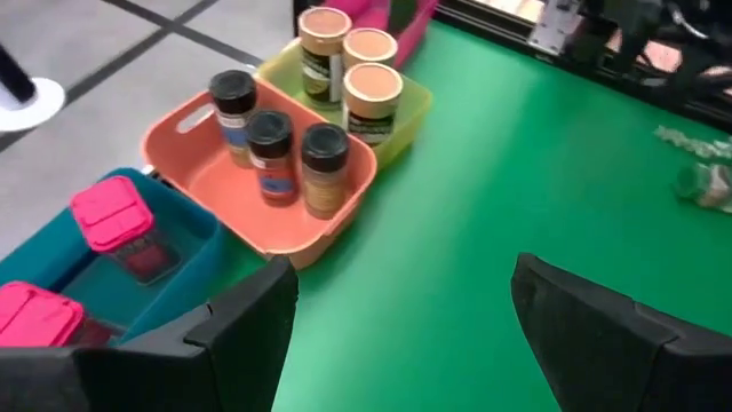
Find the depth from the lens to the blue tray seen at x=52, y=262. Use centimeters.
32.5 centimeters
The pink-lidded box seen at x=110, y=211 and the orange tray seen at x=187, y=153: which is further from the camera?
the orange tray
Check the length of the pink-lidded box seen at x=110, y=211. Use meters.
0.101 meters
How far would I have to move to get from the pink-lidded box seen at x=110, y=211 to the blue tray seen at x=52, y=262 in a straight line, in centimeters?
8.5 centimeters
